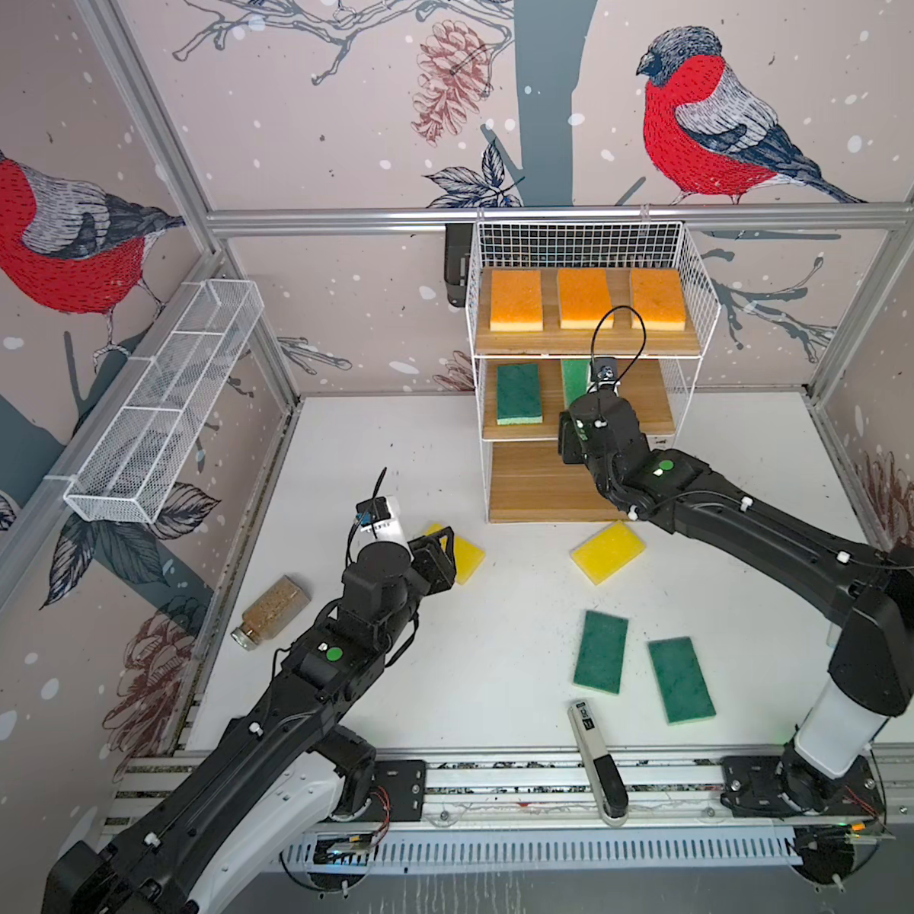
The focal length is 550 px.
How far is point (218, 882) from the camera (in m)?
0.483
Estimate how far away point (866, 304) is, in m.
1.075
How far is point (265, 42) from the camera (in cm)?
77.7
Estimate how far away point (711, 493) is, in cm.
54.9
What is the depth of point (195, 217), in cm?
92.2
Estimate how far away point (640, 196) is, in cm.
95.4
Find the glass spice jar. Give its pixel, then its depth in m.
(280, 604), 0.878 m
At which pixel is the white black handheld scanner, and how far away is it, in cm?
(611, 797), 69.2 cm
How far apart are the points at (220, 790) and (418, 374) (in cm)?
89.8
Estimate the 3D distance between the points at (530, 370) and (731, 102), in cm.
50.8
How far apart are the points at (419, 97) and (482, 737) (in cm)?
95.1
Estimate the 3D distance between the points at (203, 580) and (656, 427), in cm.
80.9
